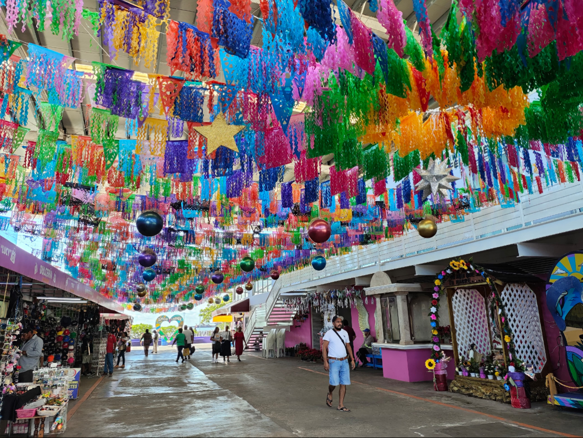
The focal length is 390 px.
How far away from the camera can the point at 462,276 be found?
8445 millimetres

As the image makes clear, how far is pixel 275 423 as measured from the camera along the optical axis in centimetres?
581

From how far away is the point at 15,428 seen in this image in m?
5.56

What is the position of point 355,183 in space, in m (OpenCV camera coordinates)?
(1.17, -0.65, 7.12)

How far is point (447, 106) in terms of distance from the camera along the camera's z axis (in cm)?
436

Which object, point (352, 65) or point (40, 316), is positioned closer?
point (352, 65)

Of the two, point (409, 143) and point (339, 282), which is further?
point (339, 282)

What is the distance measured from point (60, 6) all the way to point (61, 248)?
1462cm

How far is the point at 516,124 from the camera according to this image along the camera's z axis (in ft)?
15.6

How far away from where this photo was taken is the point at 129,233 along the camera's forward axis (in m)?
13.5

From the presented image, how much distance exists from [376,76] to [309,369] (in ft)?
40.2

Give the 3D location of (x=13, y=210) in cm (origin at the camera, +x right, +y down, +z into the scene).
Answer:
(-745, -22, 1054)

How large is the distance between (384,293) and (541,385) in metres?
4.60

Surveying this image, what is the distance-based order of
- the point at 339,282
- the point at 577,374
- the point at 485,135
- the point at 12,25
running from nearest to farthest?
1. the point at 12,25
2. the point at 485,135
3. the point at 577,374
4. the point at 339,282

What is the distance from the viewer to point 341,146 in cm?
506

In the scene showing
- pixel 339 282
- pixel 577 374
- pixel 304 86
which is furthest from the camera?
pixel 339 282

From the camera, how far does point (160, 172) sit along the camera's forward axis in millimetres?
7031

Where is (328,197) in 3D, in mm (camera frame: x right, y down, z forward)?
(727, -420, 7809)

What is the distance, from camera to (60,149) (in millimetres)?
6387

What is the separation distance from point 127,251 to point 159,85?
524 inches

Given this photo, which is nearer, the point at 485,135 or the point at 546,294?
the point at 485,135

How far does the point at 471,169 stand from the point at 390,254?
6620 millimetres

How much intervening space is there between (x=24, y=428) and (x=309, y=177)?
18.2 feet
